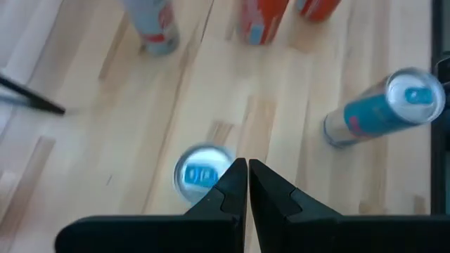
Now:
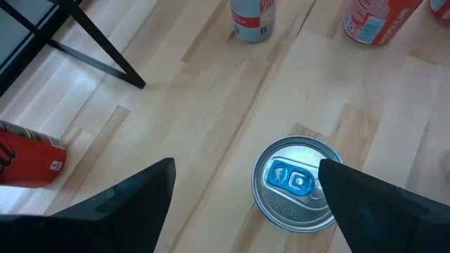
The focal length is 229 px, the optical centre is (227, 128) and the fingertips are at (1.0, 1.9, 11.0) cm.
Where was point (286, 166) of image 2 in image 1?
[195, 168]
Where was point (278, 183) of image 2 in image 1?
[193, 180]
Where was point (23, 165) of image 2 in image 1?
out of view
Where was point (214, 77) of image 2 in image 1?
[133, 91]
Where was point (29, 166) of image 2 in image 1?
out of view
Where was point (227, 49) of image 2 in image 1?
[141, 62]
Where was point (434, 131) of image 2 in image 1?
[313, 105]
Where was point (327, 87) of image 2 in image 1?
[234, 84]
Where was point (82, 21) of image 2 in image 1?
out of view
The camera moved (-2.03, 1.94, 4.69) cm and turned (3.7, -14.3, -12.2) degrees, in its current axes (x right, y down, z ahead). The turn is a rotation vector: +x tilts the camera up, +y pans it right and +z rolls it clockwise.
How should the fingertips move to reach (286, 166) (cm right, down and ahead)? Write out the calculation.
Match in image 1: (195, 168)
Lens distortion: small
Corrected for the turn = (195, 168) rotated by (-3.7, 14.3, 12.2) degrees = (243, 181)
Disparity in x = 243 - 286 = -43 px
Pixels from centre = 243 - 227 = 16 px
Depth = (focal length * move right - pixels from centre * move ahead) / disparity = (229 * (-2.03) - 16 * 4.69) / (-43) = (-464.87 - 75.04) / (-43) = -539.91 / (-43) = 12.6 cm
Right of the camera = (x - centre x) * depth / focal length = (286 - 227) * 12.6 / 229 = 3.2 cm
Down from the camera = (y - centre y) * depth / focal length = (166 - 128) * 12.6 / 229 = 2.1 cm
Offset = (right, down, depth) - fingertips = (3.2, 2.1, 12.6) - (1.0, 1.9, 11.0) = (2.2, 0.2, 1.6) cm
Between the fingers? maybe
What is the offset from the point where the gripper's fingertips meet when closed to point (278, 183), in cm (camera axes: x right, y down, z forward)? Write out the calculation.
Match in image 1: (193, 180)
Lens distortion: small
Corrected for the turn = (193, 180) rotated by (-3.7, 14.3, 12.2) degrees = (238, 193)
Disparity in x = 238 - 278 = -40 px
Pixels from centre = 238 - 227 = 11 px
Depth = (focal length * move right - pixels from centre * move ahead) / disparity = (229 * (-2.03) - 11 * 4.69) / (-40) = (-464.87 - 51.59) / (-40) = -516.46 / (-40) = 12.9 cm
Right of the camera = (x - centre x) * depth / focal length = (278 - 227) * 12.9 / 229 = 2.9 cm
Down from the camera = (y - centre y) * depth / focal length = (183 - 128) * 12.9 / 229 = 3.1 cm
Offset = (right, down, depth) - fingertips = (2.9, 3.1, 12.9) - (1.0, 1.9, 11.0) = (1.9, 1.2, 1.9) cm
Between the fingers? maybe
